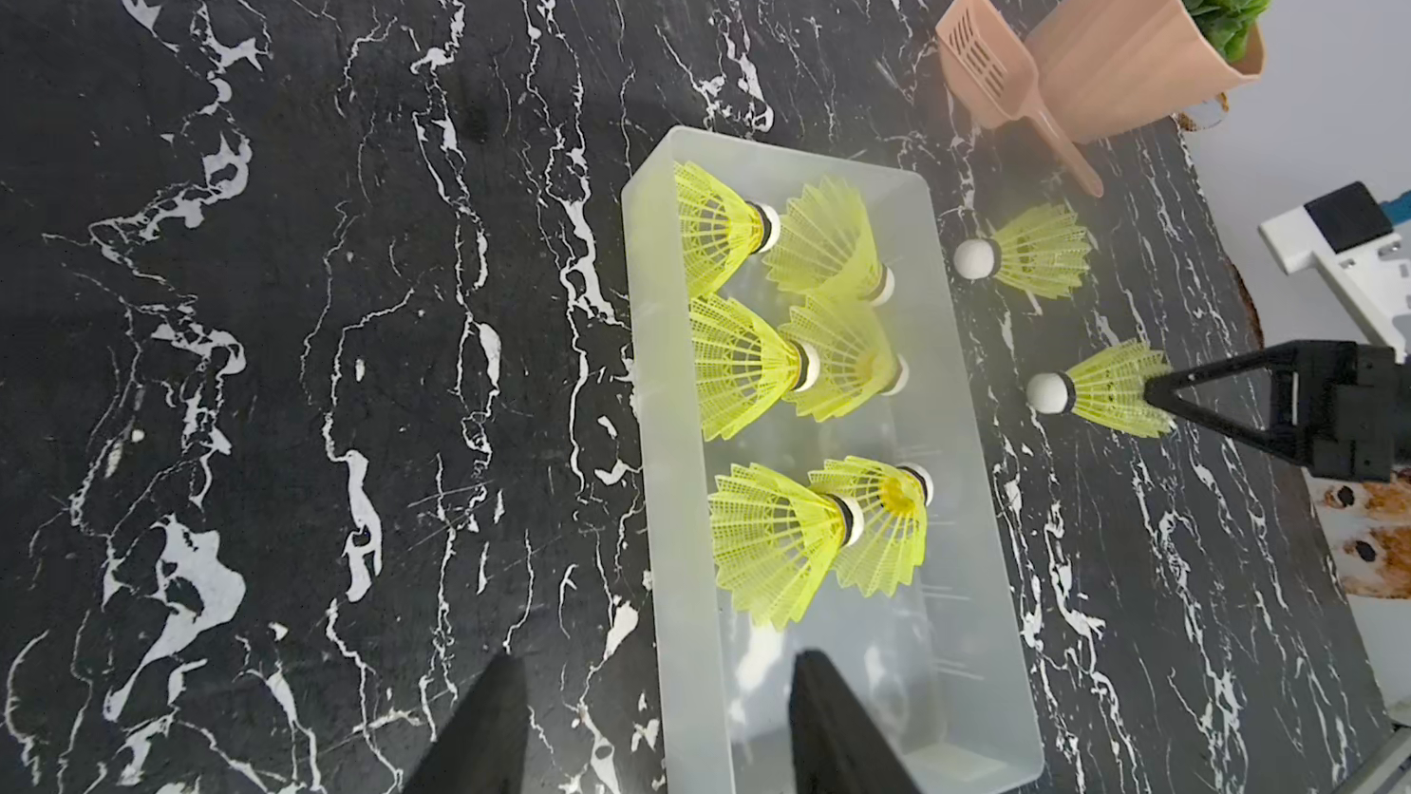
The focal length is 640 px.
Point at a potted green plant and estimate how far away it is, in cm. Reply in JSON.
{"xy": [1149, 40], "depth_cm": 45.9}
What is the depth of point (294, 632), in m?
0.229
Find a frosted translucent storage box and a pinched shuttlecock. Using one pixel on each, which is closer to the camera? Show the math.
Frosted translucent storage box: at (927, 653), depth ~ 34.9 cm
Pinched shuttlecock: at (1098, 388), depth ~ 42.5 cm
Depths: 34.9 < 42.5
Answer: frosted translucent storage box
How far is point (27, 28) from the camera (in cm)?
23.9
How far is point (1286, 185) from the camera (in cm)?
64.8
